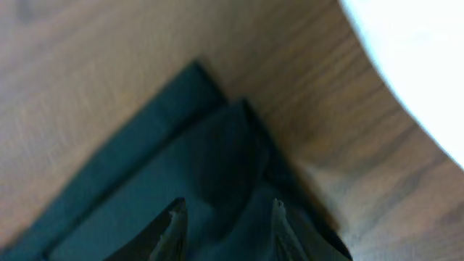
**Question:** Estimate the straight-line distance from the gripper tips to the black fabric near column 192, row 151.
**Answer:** 0.065 m away.

